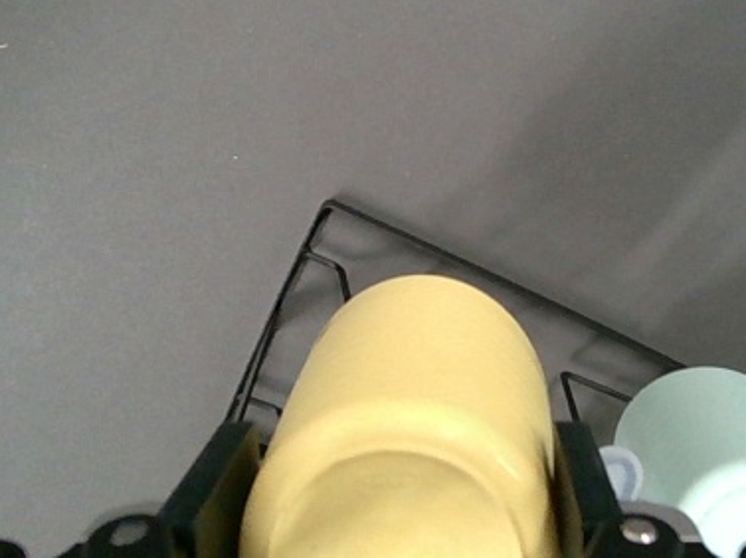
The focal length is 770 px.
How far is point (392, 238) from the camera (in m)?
0.370
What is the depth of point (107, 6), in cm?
33.8
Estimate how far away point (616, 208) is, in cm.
37.7
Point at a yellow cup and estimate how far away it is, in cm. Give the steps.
Location: (402, 493)
Edges: (258, 472), (553, 472)
Size in the image = 553 - 258 = 295 px
Physical size ≈ 5.3 cm
Distance from the camera = focal length * physical size / size in the image = 770 * 5.3 / 295 = 13.8 cm
